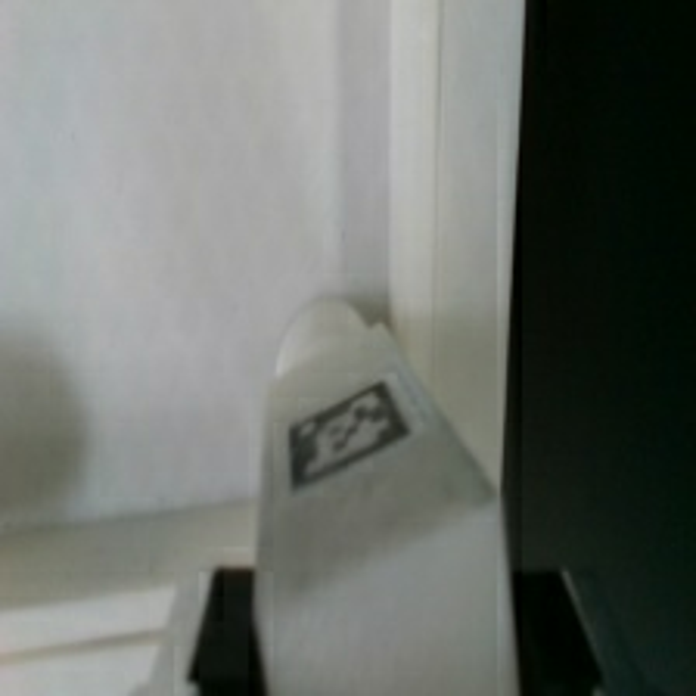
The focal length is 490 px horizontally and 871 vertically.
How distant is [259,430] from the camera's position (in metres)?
0.151

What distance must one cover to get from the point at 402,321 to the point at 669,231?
0.099 metres

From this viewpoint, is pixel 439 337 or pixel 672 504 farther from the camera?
pixel 672 504

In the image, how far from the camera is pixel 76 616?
0.124 meters

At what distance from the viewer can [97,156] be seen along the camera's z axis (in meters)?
0.132

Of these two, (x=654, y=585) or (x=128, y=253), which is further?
(x=654, y=585)

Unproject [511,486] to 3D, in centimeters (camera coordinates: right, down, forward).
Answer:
(5.5, 2.8, 17.0)

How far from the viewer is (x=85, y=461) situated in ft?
0.473

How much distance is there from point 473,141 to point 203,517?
9.8cm

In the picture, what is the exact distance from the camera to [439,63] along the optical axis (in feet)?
0.384

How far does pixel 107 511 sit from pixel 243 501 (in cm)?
4.0

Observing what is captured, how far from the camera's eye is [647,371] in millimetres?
172

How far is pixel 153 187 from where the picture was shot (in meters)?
0.136

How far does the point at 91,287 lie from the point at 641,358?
0.579 ft

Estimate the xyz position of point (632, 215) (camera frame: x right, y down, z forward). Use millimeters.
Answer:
(92, -23, 162)

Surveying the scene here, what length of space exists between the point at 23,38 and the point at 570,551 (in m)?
0.192

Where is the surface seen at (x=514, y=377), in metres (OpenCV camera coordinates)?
(0.054, 0.007, 0.163)

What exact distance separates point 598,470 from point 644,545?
0.029 meters

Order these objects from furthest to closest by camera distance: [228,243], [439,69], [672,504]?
1. [672,504]
2. [228,243]
3. [439,69]

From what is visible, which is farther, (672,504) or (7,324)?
(672,504)

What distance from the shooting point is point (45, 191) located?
0.132 meters

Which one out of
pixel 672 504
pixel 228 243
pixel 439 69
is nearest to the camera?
pixel 439 69

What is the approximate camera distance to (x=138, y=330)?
14.1 centimetres
